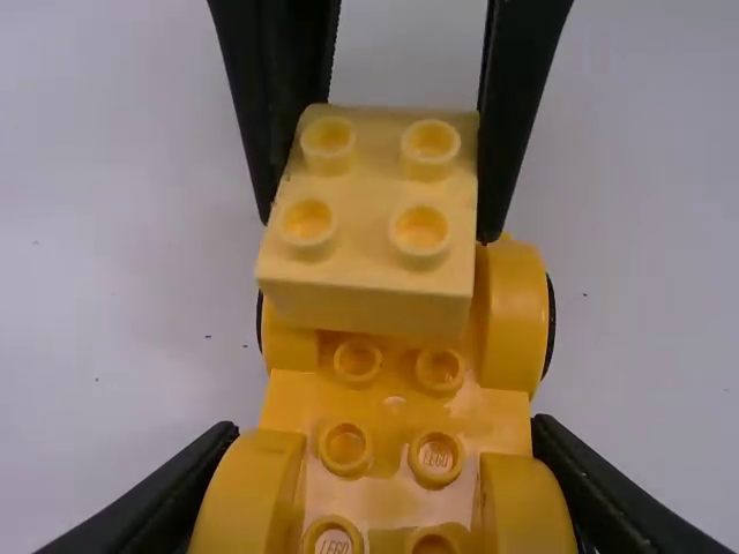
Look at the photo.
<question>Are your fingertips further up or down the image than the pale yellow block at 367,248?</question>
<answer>In the image, the fingertips appear further down.</answer>
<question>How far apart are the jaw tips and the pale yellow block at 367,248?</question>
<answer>4.8 cm in a straight line.</answer>
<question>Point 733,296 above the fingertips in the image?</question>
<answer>Yes.</answer>
